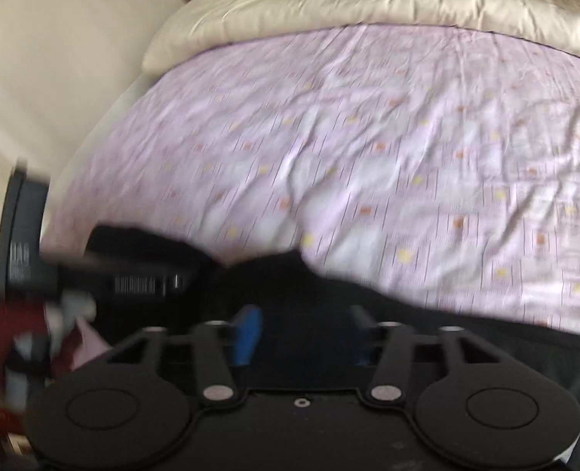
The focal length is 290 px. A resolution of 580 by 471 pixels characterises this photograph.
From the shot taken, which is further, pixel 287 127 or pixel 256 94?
pixel 256 94

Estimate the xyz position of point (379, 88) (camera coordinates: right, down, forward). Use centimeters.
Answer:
(13.0, -22.0, 37.2)

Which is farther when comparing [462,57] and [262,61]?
[262,61]

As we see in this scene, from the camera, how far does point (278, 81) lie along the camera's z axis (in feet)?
1.539

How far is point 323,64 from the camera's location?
17.83 inches

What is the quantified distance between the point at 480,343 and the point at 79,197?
2.549 feet

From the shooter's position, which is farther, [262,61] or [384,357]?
[262,61]

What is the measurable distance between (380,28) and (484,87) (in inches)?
11.34

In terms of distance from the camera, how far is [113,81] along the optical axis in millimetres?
1153

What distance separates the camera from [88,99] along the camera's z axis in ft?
3.487

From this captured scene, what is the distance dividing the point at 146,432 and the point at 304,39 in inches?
27.32

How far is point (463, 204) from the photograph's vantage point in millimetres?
253

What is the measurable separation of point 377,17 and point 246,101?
12.86 inches

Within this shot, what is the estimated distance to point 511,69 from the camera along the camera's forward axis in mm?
317

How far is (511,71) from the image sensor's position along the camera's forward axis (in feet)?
1.031

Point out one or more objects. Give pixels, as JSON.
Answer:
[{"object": "pale wall", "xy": [46, 86]}, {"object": "pants", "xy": [288, 290]}]

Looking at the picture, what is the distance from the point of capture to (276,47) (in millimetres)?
562

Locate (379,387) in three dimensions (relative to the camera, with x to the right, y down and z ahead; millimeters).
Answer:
(20, 34, 56)
